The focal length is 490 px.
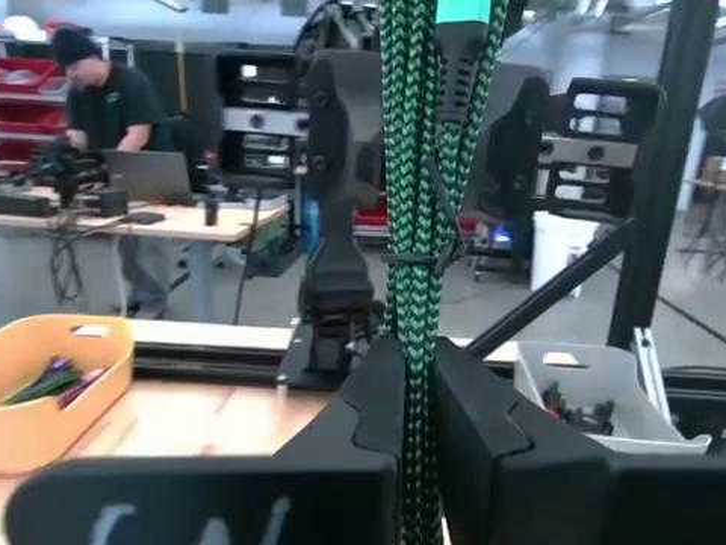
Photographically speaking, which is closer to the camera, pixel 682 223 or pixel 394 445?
pixel 394 445

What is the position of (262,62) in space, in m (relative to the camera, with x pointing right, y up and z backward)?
(-0.044, 0.093, -0.217)

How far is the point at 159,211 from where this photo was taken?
2.027 metres

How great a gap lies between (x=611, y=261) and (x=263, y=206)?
1831 mm

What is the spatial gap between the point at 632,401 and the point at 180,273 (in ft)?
10.522

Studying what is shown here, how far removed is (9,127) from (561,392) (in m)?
4.950

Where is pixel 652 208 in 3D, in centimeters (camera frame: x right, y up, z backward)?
(32.1, 7.1, -53.4)

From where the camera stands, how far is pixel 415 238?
0.314 ft

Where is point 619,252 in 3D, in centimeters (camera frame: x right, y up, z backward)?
(29.3, 2.3, -55.1)

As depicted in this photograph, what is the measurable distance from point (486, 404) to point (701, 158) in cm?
557.3

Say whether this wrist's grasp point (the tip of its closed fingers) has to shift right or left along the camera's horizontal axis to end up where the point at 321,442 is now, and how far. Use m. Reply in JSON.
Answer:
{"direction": "left", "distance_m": 0.017}

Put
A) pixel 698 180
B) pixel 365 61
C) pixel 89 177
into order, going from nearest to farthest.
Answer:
pixel 365 61 < pixel 89 177 < pixel 698 180

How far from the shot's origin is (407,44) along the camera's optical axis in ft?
0.310

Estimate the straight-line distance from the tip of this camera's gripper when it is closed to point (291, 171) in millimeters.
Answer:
144

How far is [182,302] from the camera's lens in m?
2.954

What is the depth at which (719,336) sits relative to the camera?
2.864 meters

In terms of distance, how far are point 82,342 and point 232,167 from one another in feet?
1.626

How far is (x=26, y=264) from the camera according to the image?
3.592 metres

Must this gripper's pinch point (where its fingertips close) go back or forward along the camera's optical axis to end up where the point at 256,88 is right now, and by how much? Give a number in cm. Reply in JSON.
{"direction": "forward", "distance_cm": 11.0}

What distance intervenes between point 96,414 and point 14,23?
17.132 ft

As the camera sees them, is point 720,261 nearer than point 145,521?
No

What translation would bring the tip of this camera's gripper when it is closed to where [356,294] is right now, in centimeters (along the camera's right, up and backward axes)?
(-2.0, -0.6, -46.3)

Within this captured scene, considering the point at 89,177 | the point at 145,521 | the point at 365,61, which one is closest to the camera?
the point at 145,521

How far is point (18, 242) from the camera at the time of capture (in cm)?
410.7

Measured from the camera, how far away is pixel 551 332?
273.8cm

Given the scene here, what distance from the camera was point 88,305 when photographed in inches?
104.23
